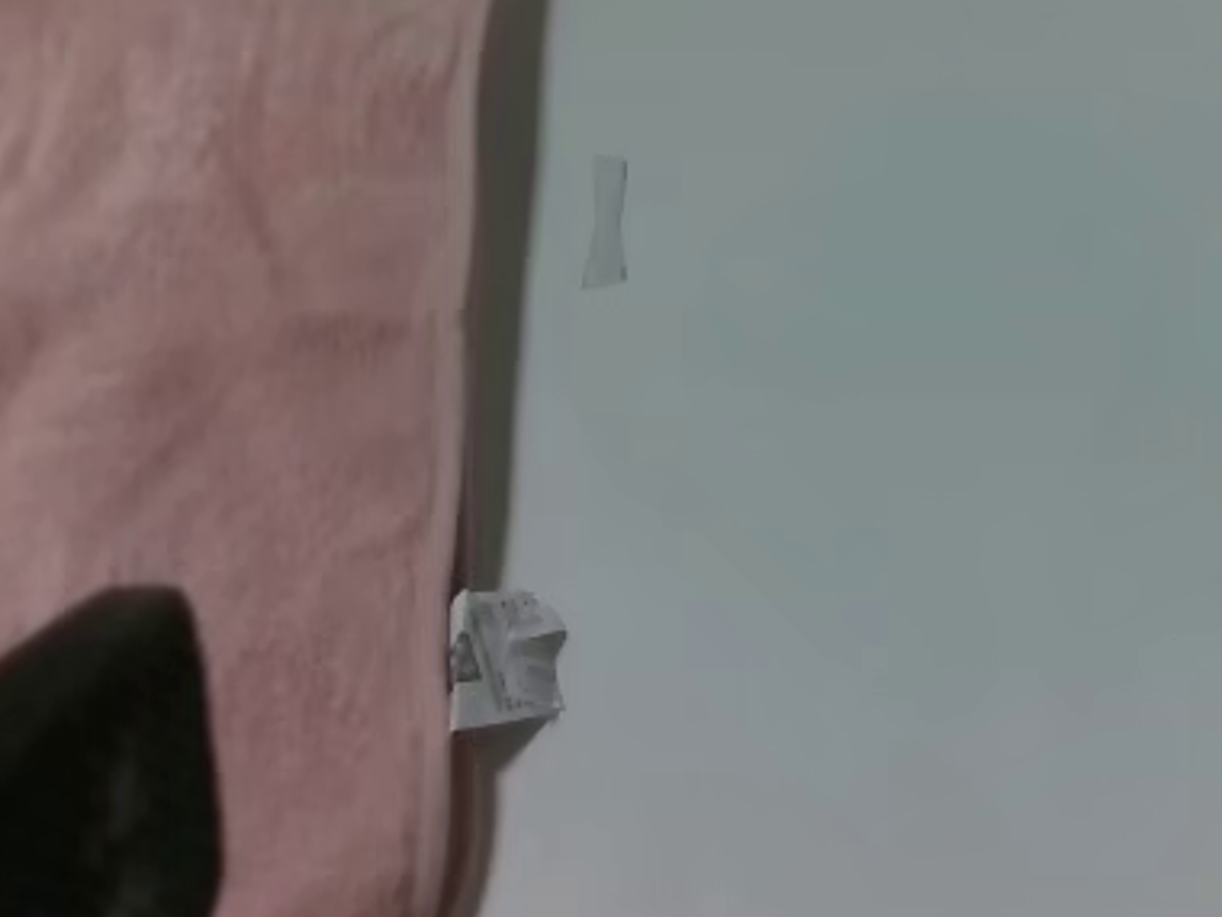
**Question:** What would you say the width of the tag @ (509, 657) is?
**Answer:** 2.2 centimetres

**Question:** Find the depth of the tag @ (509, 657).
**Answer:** 40.0 centimetres

